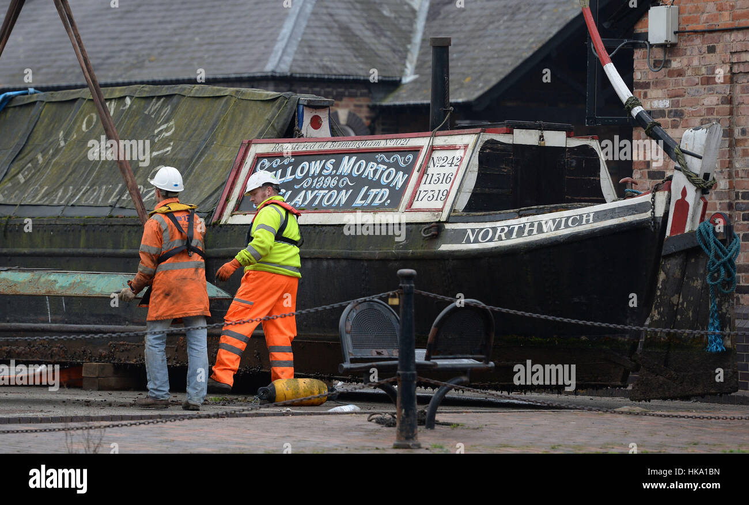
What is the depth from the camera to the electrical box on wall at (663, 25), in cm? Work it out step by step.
Edge pixels: (663, 5), (663, 44)
Real size across the view ≈ 37.6 cm
Size in the image = 44 − 5 = 39 px
Focal length ≈ 2660 px
Depth = focal length × real size / size in the image = 2660 × 37.6 / 39 = 2564.5 cm
